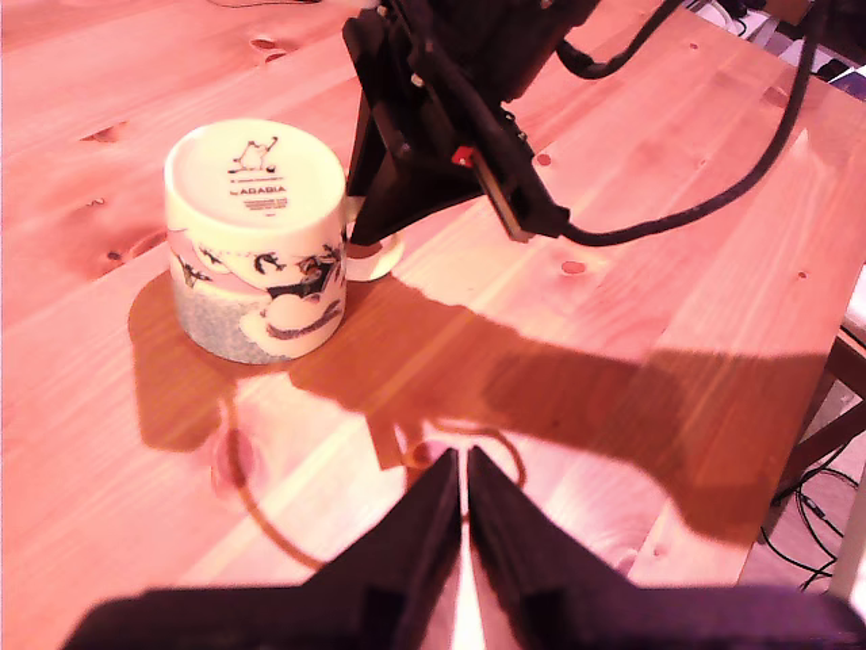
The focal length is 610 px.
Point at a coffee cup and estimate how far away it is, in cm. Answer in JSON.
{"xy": [257, 244], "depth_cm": 24.0}
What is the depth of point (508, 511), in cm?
9.9
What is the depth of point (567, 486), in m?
0.291
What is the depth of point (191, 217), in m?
0.236
